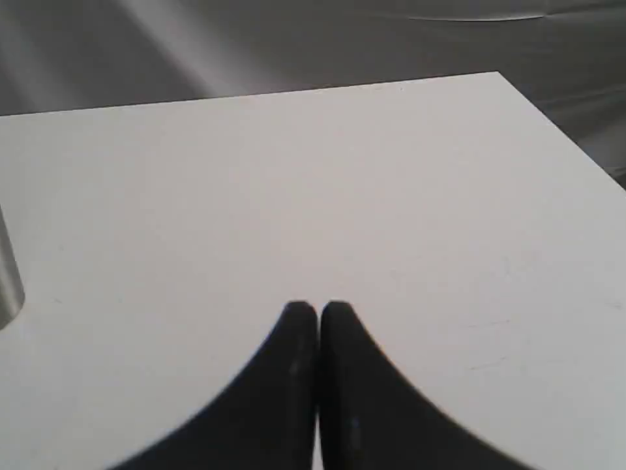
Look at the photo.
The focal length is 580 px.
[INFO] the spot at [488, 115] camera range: 25 inches
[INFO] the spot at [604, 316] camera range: 15 inches
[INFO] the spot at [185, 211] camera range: 19 inches
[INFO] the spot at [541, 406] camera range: 13 inches
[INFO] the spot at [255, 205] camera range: 19 inches
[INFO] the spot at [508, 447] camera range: 12 inches
